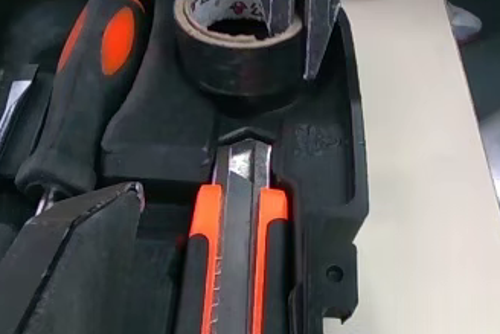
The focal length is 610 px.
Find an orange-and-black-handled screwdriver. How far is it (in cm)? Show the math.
Location: (102, 51)
Opposite edges: (52, 90), (113, 113)
Size in the image = √((113 − 52)² + (113 − 90)²) = 65 px
Physical size ≈ 2.2 cm
Depth = focal length × physical size / size in the image = 610 × 2.2 / 65 = 20.6 cm
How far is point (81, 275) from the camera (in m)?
0.078
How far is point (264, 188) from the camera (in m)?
0.188
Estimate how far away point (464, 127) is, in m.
0.230
